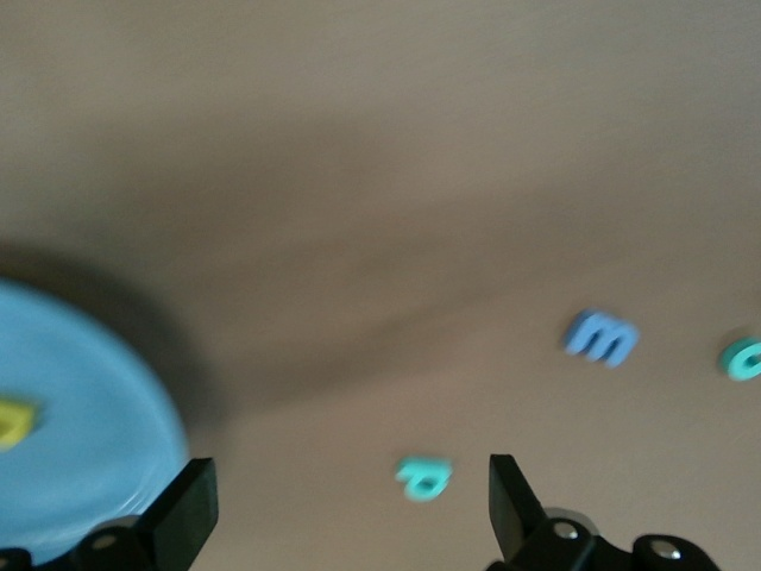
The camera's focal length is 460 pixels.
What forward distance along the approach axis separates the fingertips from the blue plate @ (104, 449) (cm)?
Roughly 8.0 cm ahead of the tips.
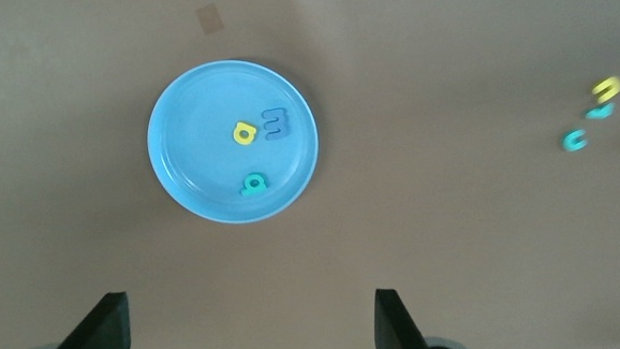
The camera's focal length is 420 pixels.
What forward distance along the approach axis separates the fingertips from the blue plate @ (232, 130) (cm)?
Roughly 34.0 cm ahead of the tips.
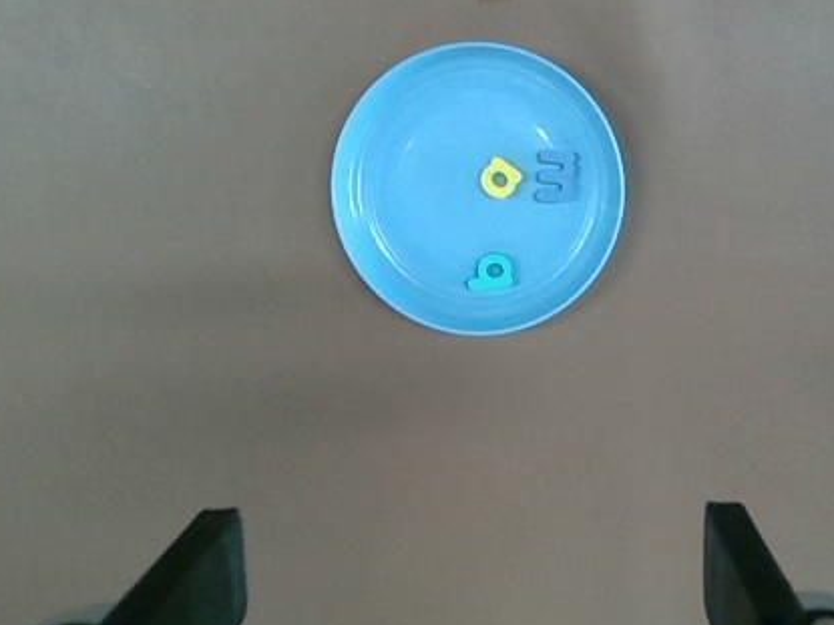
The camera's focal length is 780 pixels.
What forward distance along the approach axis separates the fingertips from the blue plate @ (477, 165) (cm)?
Roughly 38.5 cm ahead of the tips.
